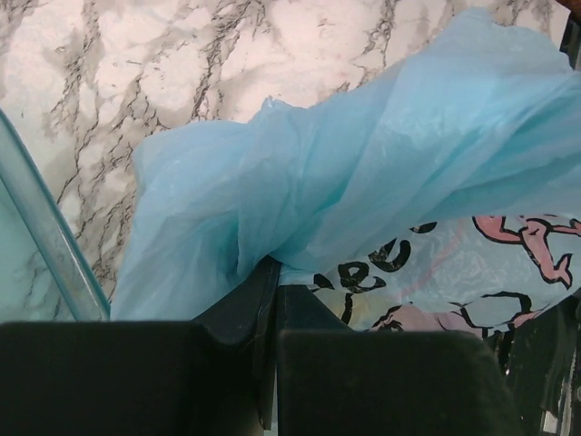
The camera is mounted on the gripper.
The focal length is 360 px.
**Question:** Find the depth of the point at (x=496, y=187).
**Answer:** 4.3 in

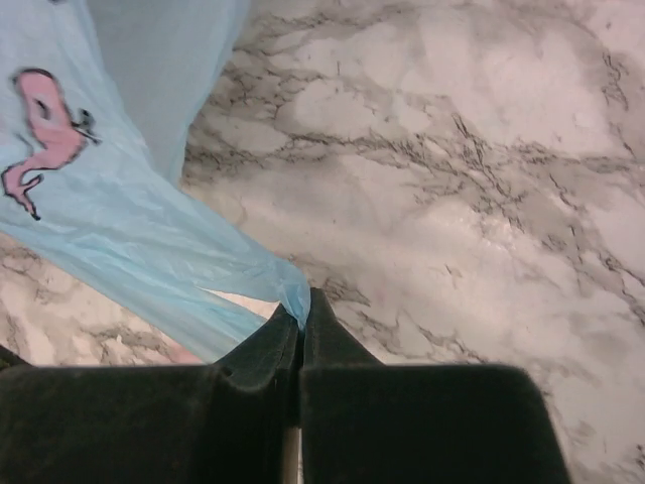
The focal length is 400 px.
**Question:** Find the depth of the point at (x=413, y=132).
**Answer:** 11.7 in

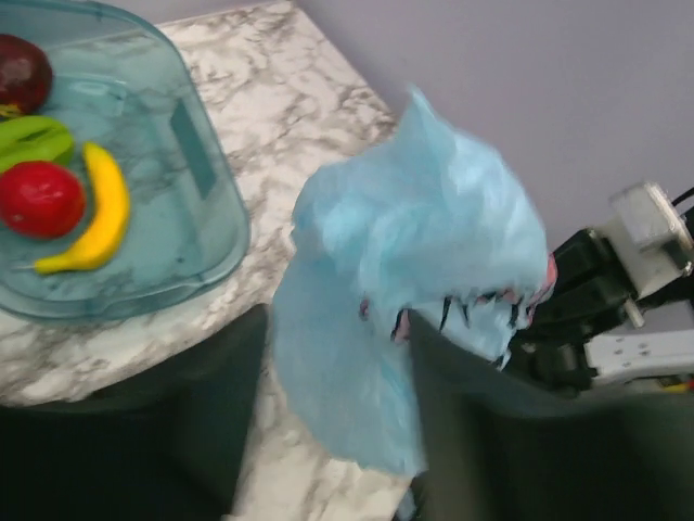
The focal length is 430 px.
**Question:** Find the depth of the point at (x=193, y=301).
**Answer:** 19.2 in

